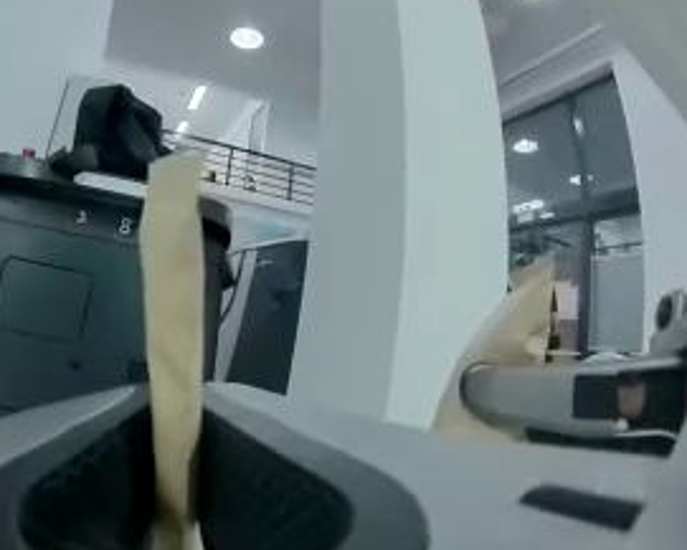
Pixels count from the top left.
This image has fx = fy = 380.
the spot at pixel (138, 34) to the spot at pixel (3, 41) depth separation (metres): 3.76
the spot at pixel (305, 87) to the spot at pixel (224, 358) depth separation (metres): 5.04
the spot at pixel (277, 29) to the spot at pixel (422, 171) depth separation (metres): 4.30
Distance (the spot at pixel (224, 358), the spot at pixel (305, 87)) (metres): 6.10
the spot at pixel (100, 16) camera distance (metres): 1.82
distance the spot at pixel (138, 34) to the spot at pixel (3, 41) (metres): 5.19
